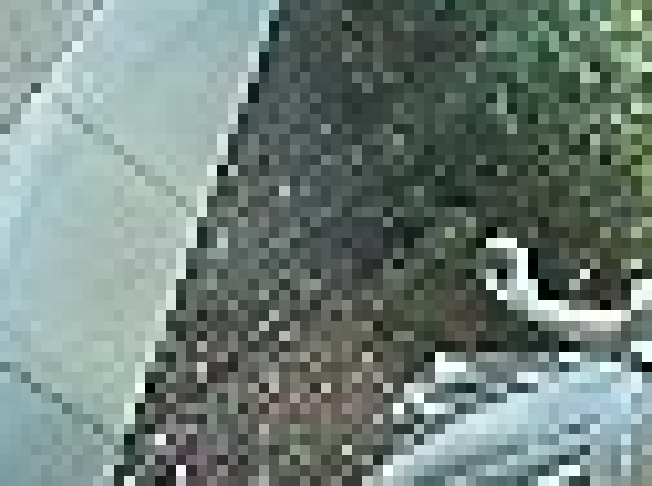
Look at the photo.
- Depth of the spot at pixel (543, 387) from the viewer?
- Maybe 3.9 feet.
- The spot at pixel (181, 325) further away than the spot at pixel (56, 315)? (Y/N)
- Y.
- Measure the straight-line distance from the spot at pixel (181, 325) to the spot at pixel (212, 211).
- Approximately 0.9 feet.
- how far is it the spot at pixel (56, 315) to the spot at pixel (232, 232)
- Around 1.6 feet, point to point.
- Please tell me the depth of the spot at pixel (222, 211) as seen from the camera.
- Roughly 6.4 feet.
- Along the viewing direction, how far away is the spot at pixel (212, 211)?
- Close to 6.3 feet.
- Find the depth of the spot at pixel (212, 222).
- I'd estimate 6.3 feet.
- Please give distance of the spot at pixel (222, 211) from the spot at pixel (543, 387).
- I'd say 3.0 feet.
